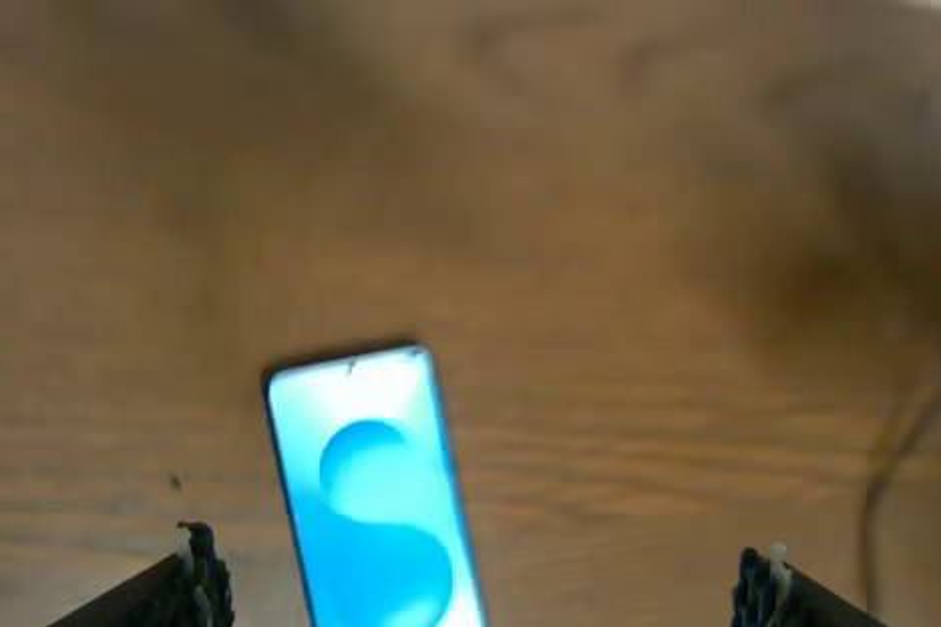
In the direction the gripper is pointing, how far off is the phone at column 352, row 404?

177 millimeters or so.

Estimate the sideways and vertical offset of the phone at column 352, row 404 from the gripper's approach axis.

Go 57 millimeters left and 70 millimeters down.

